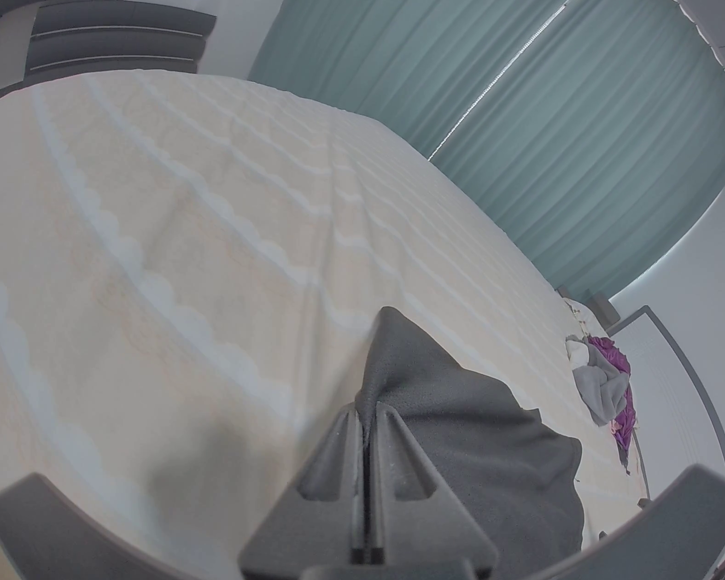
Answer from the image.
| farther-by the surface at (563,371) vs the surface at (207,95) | 14 centimetres |
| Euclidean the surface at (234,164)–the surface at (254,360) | 19 centimetres |
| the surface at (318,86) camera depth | 134 centimetres |
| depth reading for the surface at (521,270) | 75 centimetres |
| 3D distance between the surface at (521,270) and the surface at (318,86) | 172 centimetres |
